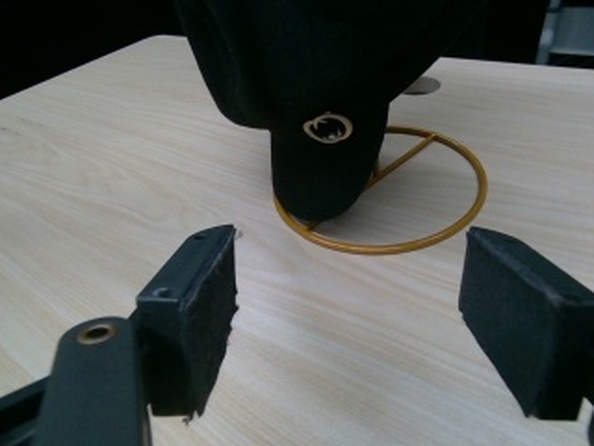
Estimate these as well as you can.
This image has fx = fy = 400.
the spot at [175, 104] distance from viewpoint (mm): 488
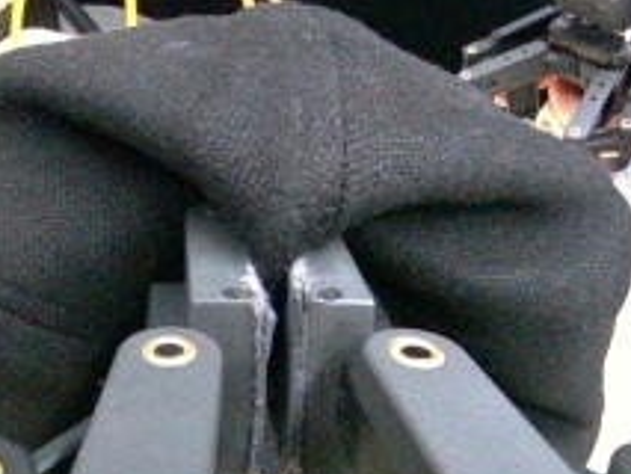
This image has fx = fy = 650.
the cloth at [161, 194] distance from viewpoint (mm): 100
